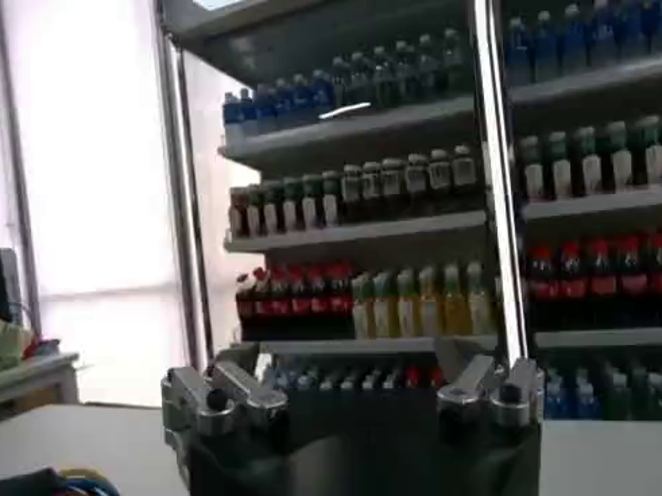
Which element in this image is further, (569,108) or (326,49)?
(326,49)

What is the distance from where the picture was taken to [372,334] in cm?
140.9

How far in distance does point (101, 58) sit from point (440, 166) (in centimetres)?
222.4

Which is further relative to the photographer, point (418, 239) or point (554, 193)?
point (418, 239)

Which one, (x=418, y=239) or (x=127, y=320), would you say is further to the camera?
(x=127, y=320)

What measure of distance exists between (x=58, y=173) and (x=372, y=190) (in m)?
2.258

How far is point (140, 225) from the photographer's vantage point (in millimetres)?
2526

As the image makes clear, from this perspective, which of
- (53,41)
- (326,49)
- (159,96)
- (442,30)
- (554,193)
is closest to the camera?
(554,193)

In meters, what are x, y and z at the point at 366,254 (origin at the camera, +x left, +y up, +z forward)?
(-0.136, -0.024, 1.733)

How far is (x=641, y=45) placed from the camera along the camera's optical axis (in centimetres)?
120.2

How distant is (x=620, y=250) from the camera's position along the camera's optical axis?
119.1cm

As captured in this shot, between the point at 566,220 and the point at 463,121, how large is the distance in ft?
1.520

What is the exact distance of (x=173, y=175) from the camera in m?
2.388

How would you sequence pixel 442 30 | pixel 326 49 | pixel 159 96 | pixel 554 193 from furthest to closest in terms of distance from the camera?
pixel 159 96 > pixel 326 49 > pixel 442 30 > pixel 554 193

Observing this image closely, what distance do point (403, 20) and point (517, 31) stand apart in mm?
373

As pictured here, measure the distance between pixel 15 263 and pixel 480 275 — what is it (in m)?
2.989

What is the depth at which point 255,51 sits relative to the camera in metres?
1.618

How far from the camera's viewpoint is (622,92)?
122.9 cm

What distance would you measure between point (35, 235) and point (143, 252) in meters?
0.901

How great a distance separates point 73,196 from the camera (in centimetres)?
272.1

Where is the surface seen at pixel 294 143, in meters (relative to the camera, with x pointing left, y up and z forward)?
(0.122, 0.351, 1.519)

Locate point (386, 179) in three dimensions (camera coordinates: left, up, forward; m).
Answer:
(-0.176, 0.215, 1.423)

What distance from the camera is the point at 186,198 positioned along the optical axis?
7.826ft
